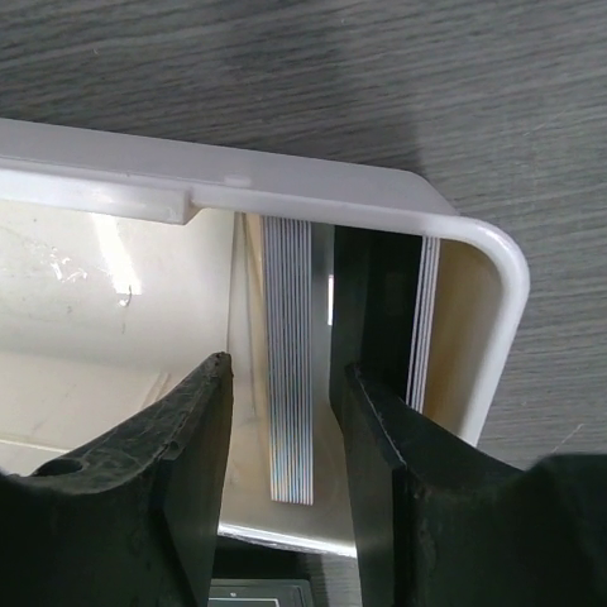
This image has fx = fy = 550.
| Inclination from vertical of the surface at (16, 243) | 89° |
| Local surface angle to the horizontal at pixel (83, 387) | 85° |
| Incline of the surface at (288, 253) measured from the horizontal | 12° |
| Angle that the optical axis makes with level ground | 62° |
